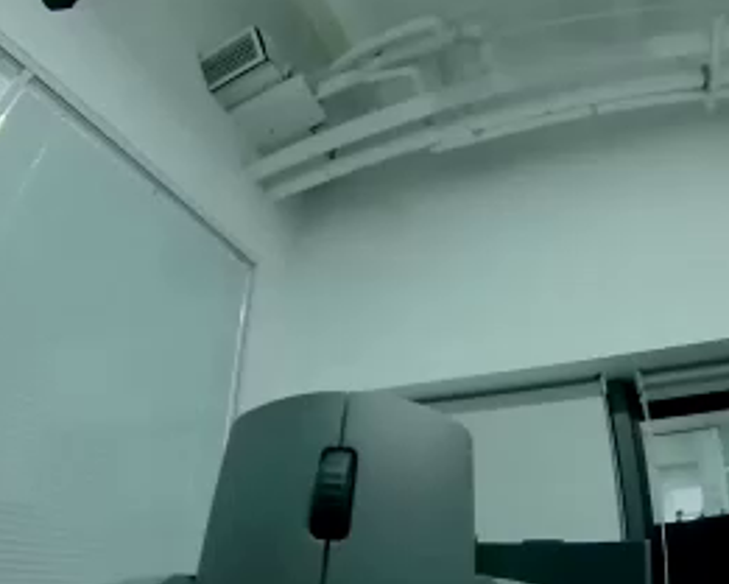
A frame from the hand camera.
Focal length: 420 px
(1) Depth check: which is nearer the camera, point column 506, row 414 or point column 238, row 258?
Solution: point column 506, row 414
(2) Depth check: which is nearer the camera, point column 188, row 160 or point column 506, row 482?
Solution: point column 506, row 482
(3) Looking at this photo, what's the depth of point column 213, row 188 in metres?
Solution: 1.76
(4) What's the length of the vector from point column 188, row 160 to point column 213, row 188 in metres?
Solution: 0.16
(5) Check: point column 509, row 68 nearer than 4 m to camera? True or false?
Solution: True
